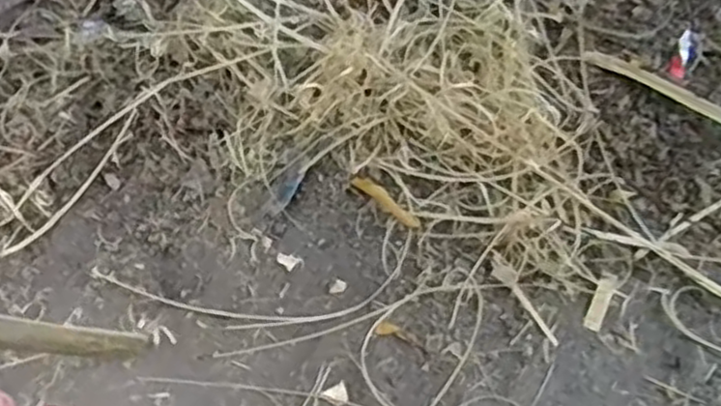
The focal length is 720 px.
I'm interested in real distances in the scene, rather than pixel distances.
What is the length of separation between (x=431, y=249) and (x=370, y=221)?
2.96 inches

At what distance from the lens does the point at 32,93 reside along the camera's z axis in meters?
0.807

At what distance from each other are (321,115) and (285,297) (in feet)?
0.667

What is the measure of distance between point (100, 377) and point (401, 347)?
0.317 metres

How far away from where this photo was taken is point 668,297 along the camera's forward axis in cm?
81.6

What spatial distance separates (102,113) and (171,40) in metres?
0.110

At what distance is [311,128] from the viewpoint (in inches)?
31.44

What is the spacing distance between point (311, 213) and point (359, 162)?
0.077 meters

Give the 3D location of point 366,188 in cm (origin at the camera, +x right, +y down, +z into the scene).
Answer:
(0.7, -1.7, 80.0)

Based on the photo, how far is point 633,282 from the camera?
0.823 metres

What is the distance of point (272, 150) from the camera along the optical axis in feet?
2.634

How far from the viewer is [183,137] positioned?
810mm

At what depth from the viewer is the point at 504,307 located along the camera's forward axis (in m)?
0.806

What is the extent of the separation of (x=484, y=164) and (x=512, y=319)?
17.6 cm

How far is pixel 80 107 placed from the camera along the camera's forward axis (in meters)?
0.798

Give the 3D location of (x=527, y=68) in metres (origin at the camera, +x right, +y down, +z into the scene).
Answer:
(0.191, -0.154, 0.829)

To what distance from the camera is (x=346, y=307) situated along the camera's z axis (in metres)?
0.797

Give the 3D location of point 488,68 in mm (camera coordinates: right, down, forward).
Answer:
(147, -155, 830)
